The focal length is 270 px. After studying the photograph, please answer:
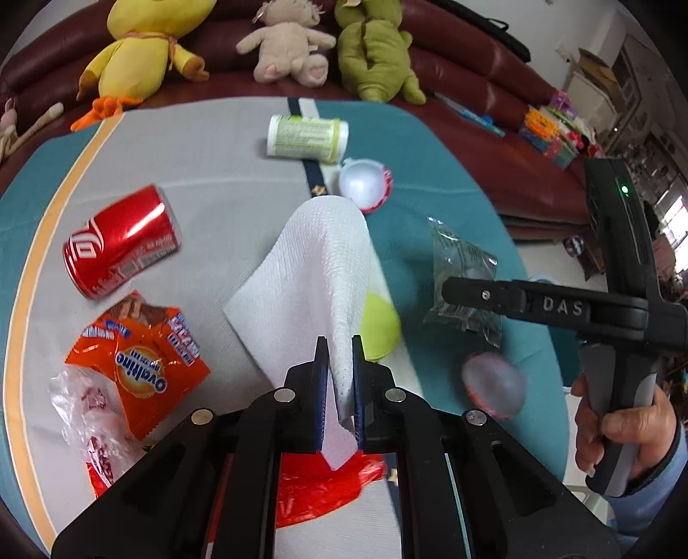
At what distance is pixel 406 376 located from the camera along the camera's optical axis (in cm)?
19.3

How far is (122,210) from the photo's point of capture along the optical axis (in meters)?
0.140

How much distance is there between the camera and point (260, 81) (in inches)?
19.75

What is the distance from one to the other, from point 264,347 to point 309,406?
4.11 inches

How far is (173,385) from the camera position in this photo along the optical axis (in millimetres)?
130

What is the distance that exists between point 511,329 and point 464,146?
590 mm

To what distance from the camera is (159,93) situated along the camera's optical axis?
0.442m

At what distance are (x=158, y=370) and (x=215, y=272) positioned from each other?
96mm

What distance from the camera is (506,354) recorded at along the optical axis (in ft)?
0.730

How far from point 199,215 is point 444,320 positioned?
0.777 ft

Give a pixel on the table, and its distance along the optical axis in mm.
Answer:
(224, 172), 258 mm

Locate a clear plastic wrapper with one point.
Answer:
(462, 258)

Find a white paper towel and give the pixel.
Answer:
(314,275)

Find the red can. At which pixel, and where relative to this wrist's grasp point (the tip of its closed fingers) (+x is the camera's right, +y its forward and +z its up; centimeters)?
(123, 241), offset (-15.1, 1.0, 6.2)

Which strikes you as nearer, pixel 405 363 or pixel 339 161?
pixel 405 363

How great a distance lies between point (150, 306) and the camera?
0.134 metres

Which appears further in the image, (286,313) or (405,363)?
(405,363)

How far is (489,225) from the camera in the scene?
0.311 meters

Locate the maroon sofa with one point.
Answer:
[473, 56]

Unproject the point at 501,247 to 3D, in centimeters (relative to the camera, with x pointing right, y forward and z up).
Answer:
(21.2, 29.4, 4.1)

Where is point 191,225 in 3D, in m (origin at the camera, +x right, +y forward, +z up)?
(-0.135, 0.215, 0.050)

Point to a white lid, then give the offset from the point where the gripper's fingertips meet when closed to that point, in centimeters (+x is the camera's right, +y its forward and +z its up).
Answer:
(363,183), offset (2.8, 13.5, 13.6)

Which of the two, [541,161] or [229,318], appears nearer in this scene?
[229,318]
